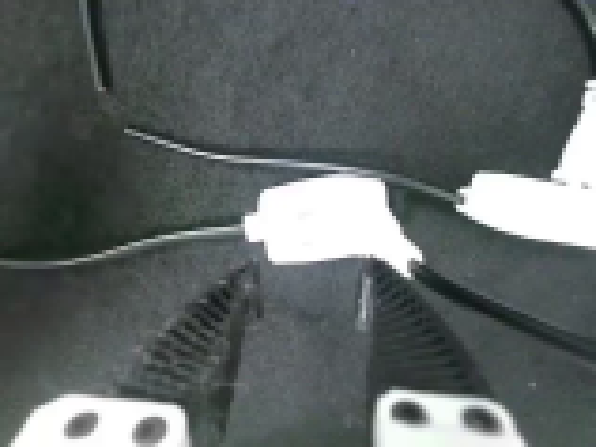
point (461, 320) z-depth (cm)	19.5
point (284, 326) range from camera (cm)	19.8
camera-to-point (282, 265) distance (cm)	18.8
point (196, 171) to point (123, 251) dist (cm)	5.1
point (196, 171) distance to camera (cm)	17.5
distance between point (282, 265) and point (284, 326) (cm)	3.1
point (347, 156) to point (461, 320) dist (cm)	9.5
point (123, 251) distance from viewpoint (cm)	18.8
